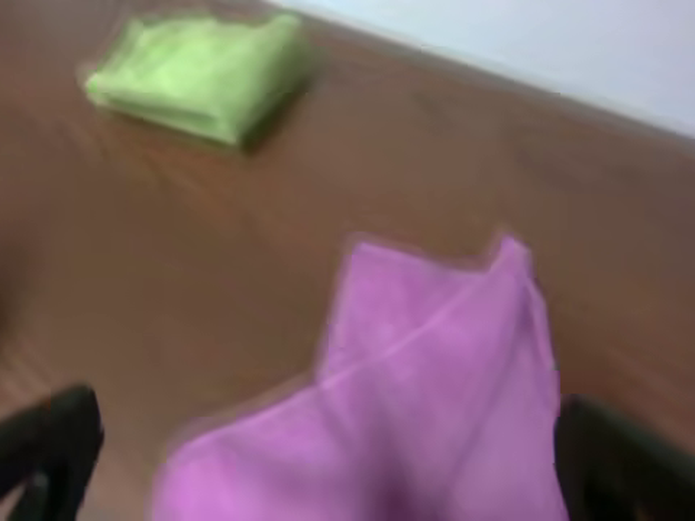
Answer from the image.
Operator: Move the jaws to point at the lavender cloth at pixel 410,440: how far each way (centimeters)? A rough figure will do. Return JSON. Positive means right and down.
Robot: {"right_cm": 5, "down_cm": 13}
Operator: Move the jaws to point at the green cloth at pixel 199,73: how far each way (centimeters)? A rough figure will do. Return JSON. Count right and down as positive.
Robot: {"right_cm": -12, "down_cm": -5}
Operator: Distance from the jaw tips to the lavender cloth at pixel 410,440 along the approach axis (centimeters)? A rough figure will do. Return JSON.
Robot: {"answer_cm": 12}
Operator: How far must I push the gripper forward so the fingertips line up with the green cloth at pixel 199,73 (centimeters)? A rough figure will do. Return JSON.
Robot: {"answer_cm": 38}
